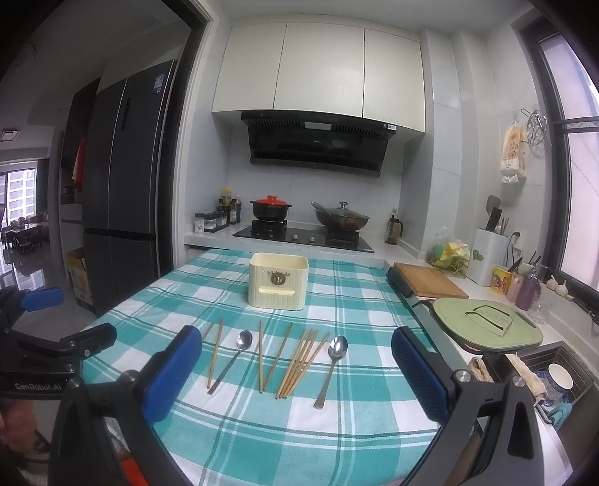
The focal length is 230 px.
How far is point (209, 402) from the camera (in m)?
0.288
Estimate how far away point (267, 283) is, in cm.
59.1
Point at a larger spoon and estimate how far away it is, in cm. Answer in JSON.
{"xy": [337, 348], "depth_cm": 44.6}
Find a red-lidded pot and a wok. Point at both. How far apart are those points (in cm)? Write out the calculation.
Red-lidded pot: at (271, 208), depth ≈ 123.5 cm
Wok: at (340, 218), depth ≈ 115.3 cm
Gap across the image ≈ 36.5 cm
Depth gap = 123.5 - 115.3 = 8.2 cm
Distance = √(gap across the image² + depth gap²) = √(36.5² + 8.2²) = 37.4 cm
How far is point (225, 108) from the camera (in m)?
1.063
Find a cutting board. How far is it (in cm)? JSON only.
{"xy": [425, 280], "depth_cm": 70.6}
